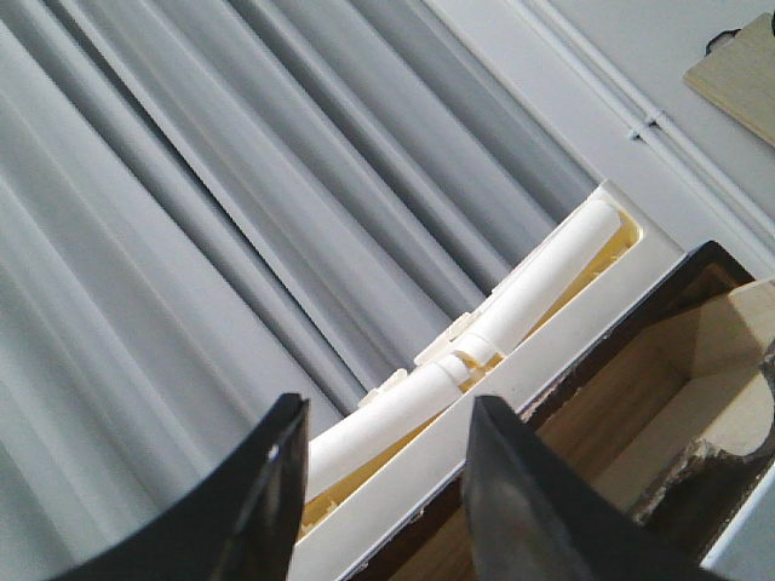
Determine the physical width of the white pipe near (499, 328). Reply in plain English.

Around 29 mm, I'd say.

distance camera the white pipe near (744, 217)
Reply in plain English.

About 1033 mm.

